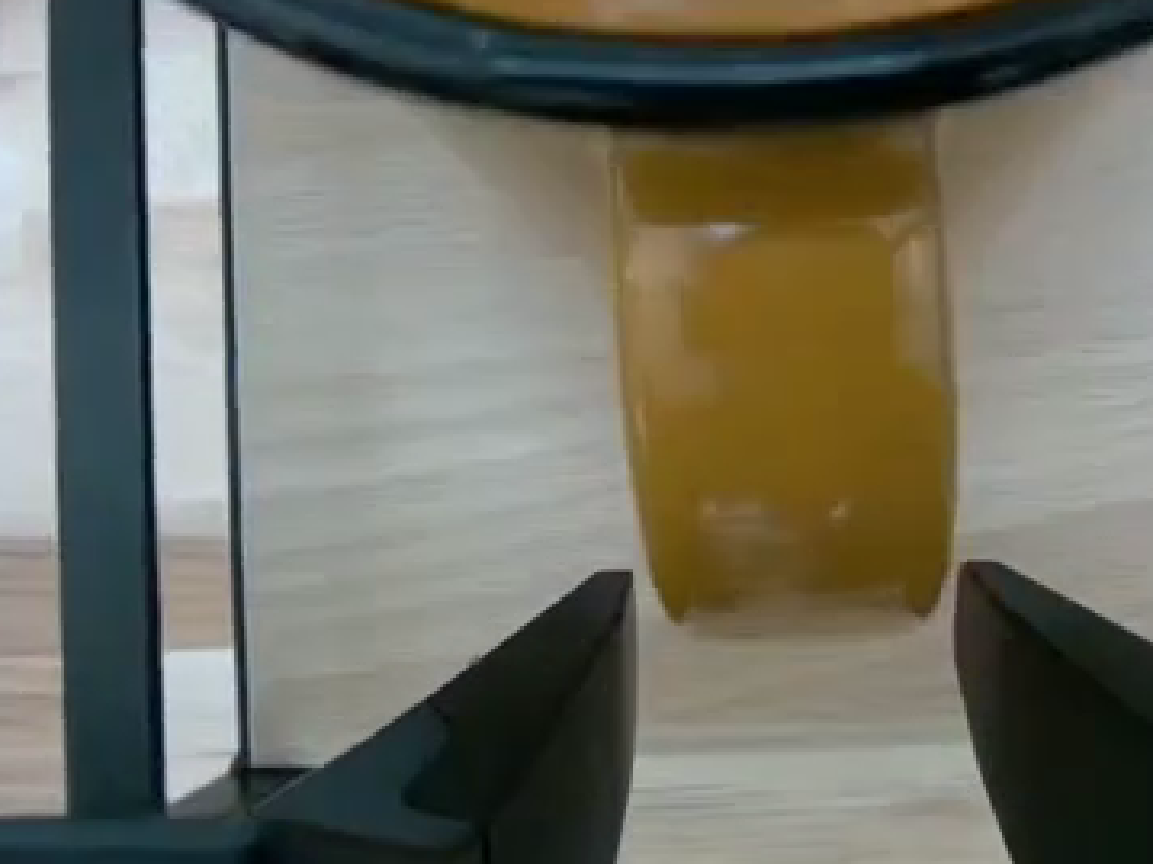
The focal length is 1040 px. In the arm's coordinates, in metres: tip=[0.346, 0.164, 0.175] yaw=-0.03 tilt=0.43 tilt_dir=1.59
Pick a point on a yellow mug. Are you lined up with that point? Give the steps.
Yellow mug: pixel (778, 406)
Where the gripper would land: (776, 590)
Error right in the image ≈ -0.003 m
Error up in the image ≈ 0.019 m
Image right, in the arm's axes = (cos(yaw), sin(yaw)) = (cos(-0.03), sin(-0.03)) = (1.000, -0.030)
Image up, in the arm's axes = (-sin(yaw), cos(yaw)) = (0.030, 1.000)
Move = error right × image right + error up × image up = -0.003 × (1.000, -0.030) + 0.019 × (0.030, 1.000) = (-0.002, 0.019) m
Goal = tip + move = (0.346, 0.164) + (-0.002, 0.019) = (0.344, 0.183) m
Length of the move = √((-0.002)² + 0.019²) = 0.019 m
Lined up (within 0.02 m)? 0.019 < 0.02, so yes
